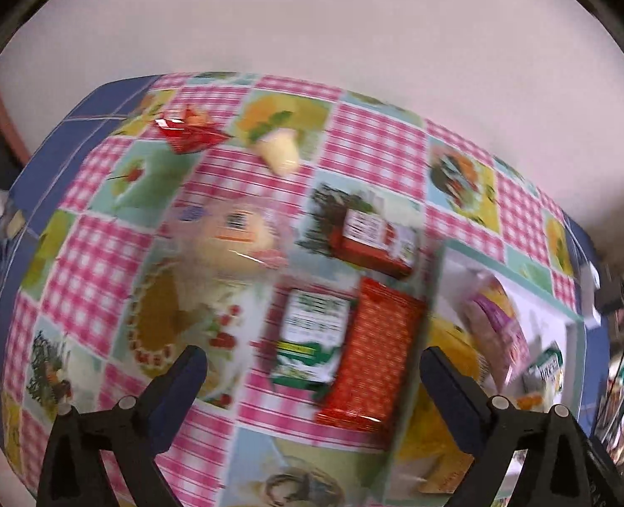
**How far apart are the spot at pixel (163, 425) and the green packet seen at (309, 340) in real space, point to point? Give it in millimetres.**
114 mm

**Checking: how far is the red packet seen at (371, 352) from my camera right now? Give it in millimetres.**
177 mm

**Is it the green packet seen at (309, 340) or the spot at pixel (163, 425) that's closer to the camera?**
the spot at pixel (163, 425)

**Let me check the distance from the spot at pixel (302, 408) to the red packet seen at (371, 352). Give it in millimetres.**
67 mm

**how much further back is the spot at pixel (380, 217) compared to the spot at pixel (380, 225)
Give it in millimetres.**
33 mm

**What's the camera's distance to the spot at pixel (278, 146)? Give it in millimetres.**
224 mm

